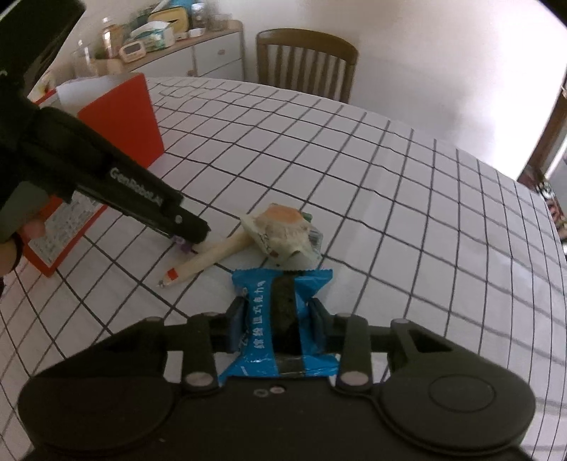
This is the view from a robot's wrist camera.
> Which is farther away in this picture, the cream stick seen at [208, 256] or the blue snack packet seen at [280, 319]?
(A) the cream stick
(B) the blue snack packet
(A)
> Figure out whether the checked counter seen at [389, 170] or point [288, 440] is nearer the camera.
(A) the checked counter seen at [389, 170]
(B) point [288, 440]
(B)
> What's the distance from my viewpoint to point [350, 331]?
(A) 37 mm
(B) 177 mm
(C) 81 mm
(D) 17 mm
(C)
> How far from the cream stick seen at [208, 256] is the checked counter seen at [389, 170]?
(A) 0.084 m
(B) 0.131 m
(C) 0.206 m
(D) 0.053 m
(C)
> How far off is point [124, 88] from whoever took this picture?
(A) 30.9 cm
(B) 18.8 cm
(B)
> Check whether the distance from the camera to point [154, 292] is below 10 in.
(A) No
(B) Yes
(B)
